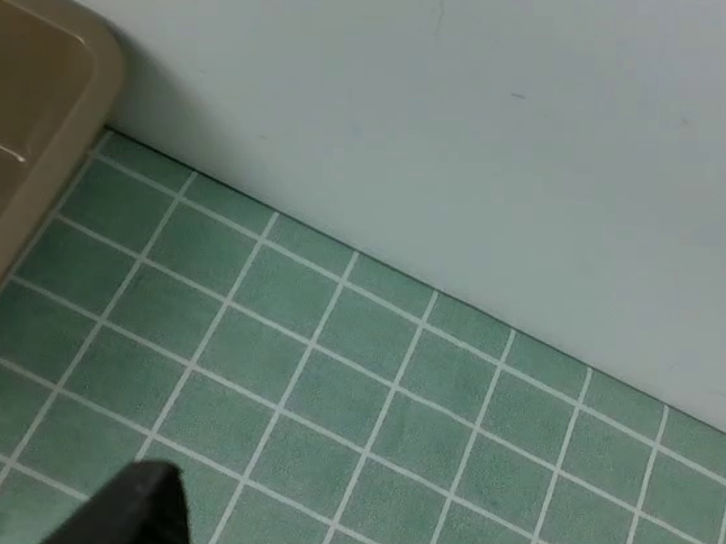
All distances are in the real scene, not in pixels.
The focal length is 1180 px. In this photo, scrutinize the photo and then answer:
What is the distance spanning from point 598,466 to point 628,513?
0.028 m

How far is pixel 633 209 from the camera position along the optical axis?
1.735 ft

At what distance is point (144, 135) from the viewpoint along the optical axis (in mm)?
630

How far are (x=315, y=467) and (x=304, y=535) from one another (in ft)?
0.110

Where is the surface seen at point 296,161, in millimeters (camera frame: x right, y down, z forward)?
(-33, -56, 597)

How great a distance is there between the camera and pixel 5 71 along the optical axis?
571mm

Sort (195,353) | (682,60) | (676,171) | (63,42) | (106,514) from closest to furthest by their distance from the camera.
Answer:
1. (106,514)
2. (682,60)
3. (676,171)
4. (63,42)
5. (195,353)

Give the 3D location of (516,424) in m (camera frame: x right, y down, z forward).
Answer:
(0.080, 0.080, 0.619)

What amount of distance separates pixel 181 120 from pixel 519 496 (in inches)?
10.10

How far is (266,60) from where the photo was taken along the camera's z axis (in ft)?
1.782

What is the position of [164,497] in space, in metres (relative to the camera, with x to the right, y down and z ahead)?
(-0.017, 0.020, 0.107)

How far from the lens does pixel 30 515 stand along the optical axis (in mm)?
533

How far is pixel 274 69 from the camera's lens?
0.546 m

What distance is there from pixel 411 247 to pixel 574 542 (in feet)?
0.563

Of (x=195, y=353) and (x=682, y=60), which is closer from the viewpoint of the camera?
(x=682, y=60)

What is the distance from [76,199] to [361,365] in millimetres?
167

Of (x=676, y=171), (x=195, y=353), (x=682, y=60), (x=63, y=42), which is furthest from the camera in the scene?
(x=195, y=353)

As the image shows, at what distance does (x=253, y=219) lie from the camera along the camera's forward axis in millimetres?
630

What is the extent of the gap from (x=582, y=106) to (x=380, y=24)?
0.092 meters

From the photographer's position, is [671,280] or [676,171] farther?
[671,280]

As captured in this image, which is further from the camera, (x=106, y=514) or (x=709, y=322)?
(x=709, y=322)

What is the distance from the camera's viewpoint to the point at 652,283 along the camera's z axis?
56.9 centimetres

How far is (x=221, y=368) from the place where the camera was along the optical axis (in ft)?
1.930
